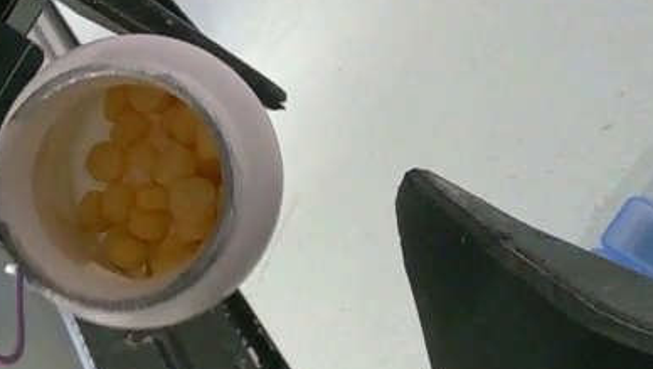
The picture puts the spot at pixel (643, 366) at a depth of 77 mm.
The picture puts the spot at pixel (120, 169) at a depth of 128 mm.
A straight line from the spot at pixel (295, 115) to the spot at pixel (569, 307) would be 401 mm long.
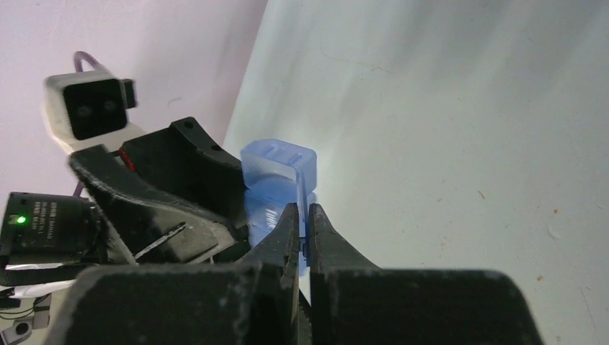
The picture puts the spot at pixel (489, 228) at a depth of 249 mm.
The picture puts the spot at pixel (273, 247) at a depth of 91 mm.
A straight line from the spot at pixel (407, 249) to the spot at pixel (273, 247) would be 248 mm long.
